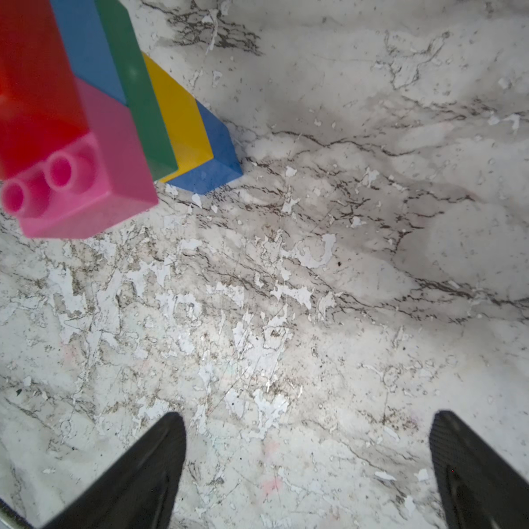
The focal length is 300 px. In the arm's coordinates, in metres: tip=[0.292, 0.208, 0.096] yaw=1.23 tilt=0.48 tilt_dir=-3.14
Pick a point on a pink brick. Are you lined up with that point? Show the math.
Pink brick: pixel (87, 188)
Spot straight below the gripper: (327, 349)
Offset right in the picture ~ -0.048 m
Offset up in the picture ~ 0.068 m
Picture right, in the arm's axes = (cos(yaw), sin(yaw)) = (cos(1.23), sin(1.23)) = (0.334, 0.942)
Picture up, in the arm's axes = (-sin(yaw), cos(yaw)) = (-0.942, 0.334)
Move = offset right * picture right + offset up * picture up = -0.048 * (0.334, 0.942) + 0.068 * (-0.942, 0.334) = (-0.080, -0.023) m
Target = tip + move = (0.292, 0.208) + (-0.080, -0.023) = (0.212, 0.185) m
Distance to move = sqrt((-0.080)**2 + (-0.023)**2) = 0.083 m
Lined up (within 0.02 m)? 0.083 >= 0.02, so no
